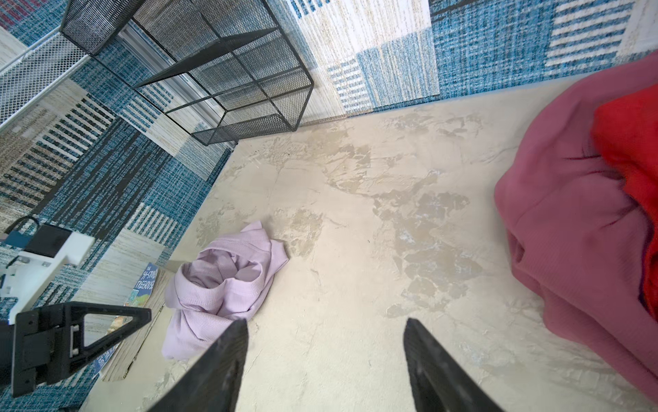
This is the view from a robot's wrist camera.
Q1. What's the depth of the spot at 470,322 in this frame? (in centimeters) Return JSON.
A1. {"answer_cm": 23.6}

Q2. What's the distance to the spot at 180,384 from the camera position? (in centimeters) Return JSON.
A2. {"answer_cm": 6.3}

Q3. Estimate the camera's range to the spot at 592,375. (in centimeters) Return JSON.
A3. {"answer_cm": 18.3}

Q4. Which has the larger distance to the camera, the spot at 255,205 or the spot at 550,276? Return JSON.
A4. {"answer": "spot at 255,205"}

